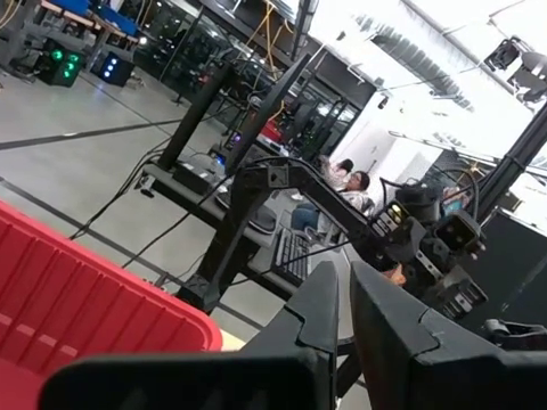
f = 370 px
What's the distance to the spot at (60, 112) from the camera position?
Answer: about 402 centimeters
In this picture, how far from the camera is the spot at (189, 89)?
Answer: about 564 centimeters
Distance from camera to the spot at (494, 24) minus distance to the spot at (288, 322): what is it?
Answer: about 329 centimeters
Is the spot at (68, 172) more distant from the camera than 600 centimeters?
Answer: no
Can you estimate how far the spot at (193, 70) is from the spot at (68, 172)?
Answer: about 305 centimeters
